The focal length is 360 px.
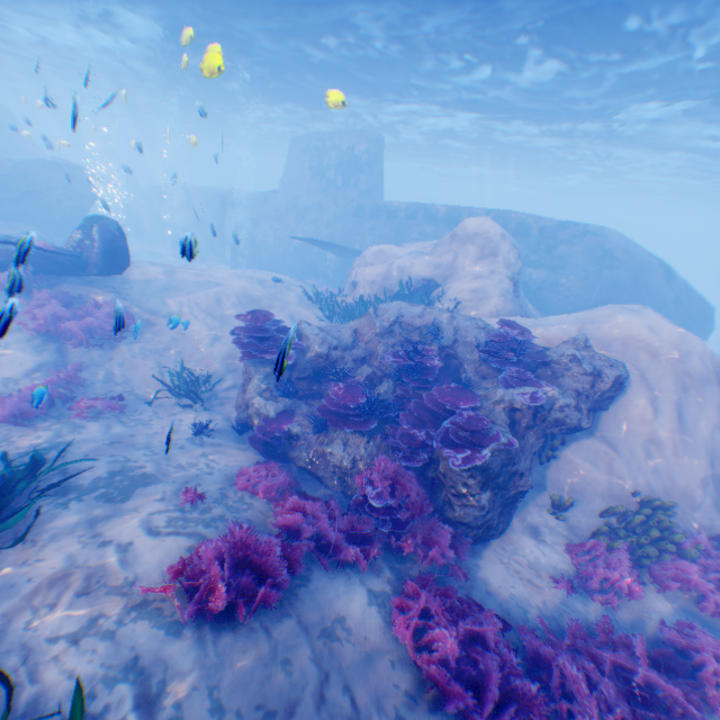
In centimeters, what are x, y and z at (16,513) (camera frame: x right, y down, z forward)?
(-444, 198, 465)

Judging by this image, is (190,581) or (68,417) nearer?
(190,581)

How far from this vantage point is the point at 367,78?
2070 cm

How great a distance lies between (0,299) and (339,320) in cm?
1056

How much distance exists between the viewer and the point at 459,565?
20.8ft

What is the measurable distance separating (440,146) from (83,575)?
41105mm

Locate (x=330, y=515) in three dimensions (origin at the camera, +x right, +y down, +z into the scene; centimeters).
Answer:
(-51, 268, 620)

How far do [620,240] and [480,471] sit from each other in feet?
61.0

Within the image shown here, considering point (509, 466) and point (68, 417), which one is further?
point (68, 417)

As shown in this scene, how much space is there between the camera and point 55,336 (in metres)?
10.6

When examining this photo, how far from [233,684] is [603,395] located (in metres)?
8.54

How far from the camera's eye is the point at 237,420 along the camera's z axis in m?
8.88

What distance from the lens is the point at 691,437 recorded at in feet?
26.6

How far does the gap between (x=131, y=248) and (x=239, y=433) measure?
102 ft

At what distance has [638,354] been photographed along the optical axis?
28.3ft

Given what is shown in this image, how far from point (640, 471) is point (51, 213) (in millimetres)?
30410

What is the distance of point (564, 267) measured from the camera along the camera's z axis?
722 inches

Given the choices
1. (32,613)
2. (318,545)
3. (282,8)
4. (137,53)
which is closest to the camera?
(32,613)

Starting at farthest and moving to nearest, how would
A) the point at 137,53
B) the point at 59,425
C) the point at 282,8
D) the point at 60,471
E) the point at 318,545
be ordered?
the point at 137,53, the point at 282,8, the point at 59,425, the point at 60,471, the point at 318,545

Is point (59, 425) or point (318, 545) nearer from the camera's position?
point (318, 545)

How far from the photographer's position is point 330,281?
2541 cm

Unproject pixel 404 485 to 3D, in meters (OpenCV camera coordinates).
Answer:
(0.77, 2.17, 6.23)

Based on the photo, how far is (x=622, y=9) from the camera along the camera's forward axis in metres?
11.7
